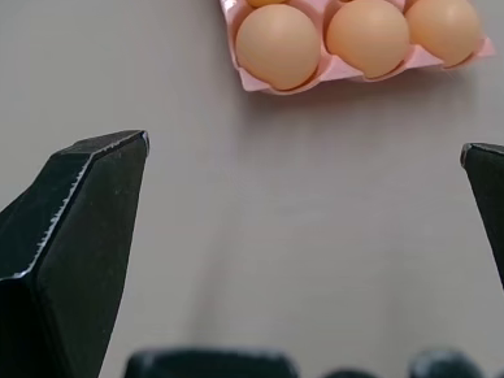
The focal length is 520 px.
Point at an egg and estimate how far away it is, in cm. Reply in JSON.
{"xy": [277, 38], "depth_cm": 22.2}
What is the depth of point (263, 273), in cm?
20.4
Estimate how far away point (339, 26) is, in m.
0.243
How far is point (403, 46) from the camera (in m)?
0.240
